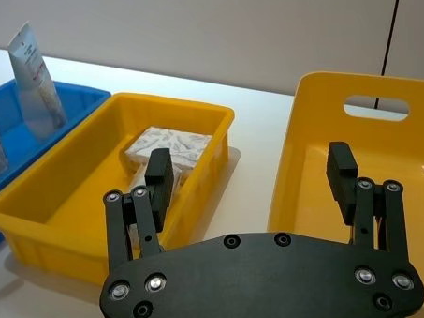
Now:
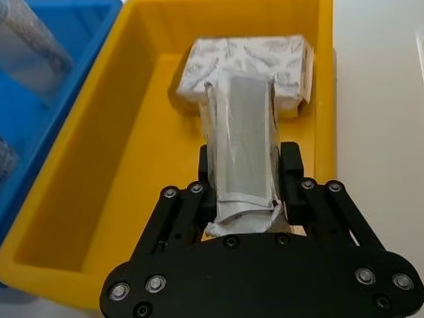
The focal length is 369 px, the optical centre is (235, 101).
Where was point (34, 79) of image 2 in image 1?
[39, 127]
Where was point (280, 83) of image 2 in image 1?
[189, 158]
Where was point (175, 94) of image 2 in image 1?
[124, 153]
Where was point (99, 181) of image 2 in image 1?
[57, 196]
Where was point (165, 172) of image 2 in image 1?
[101, 202]
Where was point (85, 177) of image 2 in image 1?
[49, 188]
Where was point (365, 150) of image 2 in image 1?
[235, 215]
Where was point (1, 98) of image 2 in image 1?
[11, 139]
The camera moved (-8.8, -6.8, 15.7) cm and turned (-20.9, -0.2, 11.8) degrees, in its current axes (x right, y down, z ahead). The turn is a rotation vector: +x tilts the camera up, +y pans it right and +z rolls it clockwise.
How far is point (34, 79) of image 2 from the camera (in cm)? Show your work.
In image 1: (39, 127)
Lens distortion: small
With the camera's turn undone = (39, 127) rotated by (20.9, 0.2, -11.8) degrees = (32, 32)
Shift in y = 32 - 79 = -47 px
Pixels from centre = 32 - 101 = -69 px
Depth = (focal length * move down - pixels from centre * move ahead) / shift = (369 * (-6.8) - (-69) * 15.7) / (-47) = (-2509.2 - (-1083.3)) / (-47) = -1425.9 / (-47) = 30.3 cm
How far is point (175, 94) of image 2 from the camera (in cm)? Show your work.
In image 1: (124, 153)
Lens distortion: small
With the camera's turn undone = (124, 153) rotated by (20.9, 0.2, -11.8) degrees = (124, 40)
Shift in y = 40 - 94 = -54 px
Pixels from centre = 40 - 101 = -61 px
Depth = (focal length * move down - pixels from centre * move ahead) / shift = (369 * (-6.8) - (-61) * 15.7) / (-54) = (-2509.2 - (-957.7)) / (-54) = -1551.5 / (-54) = 28.7 cm
